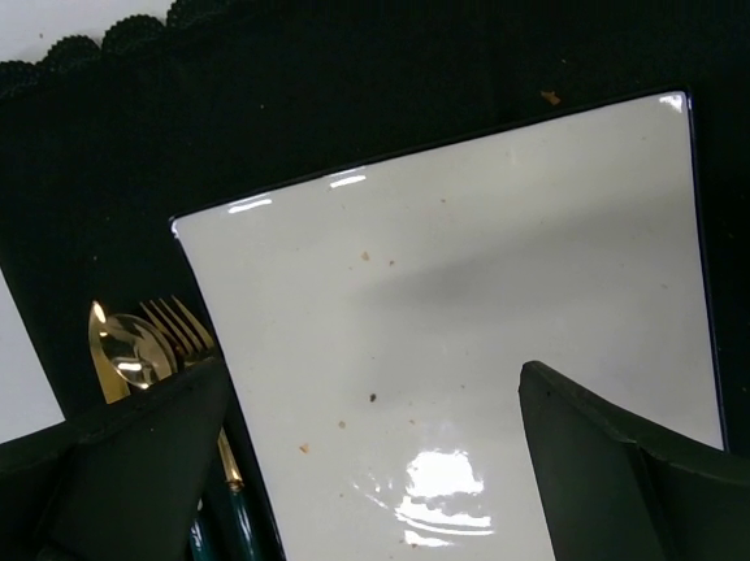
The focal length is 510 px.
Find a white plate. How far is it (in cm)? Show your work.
Position in the image: (458, 324)
Edge pixels: (248, 428), (709, 315)
Apparent size = √((709 - 248)² + (428 - 315)²) = 475 px
Actual size ≈ 21.1 cm
Distance = focal length · actual size / apparent size = 510 · 21.1 / 475 = 22.7 cm
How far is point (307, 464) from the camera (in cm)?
25.2
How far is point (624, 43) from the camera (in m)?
0.197
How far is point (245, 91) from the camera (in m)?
0.226
